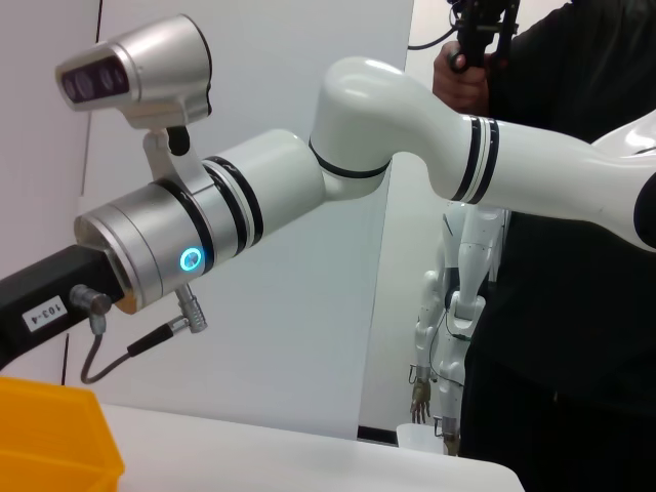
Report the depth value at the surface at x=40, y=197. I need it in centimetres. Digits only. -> 74.1
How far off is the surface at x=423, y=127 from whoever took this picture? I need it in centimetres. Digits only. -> 48.1
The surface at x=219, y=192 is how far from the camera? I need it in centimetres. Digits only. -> 45.5
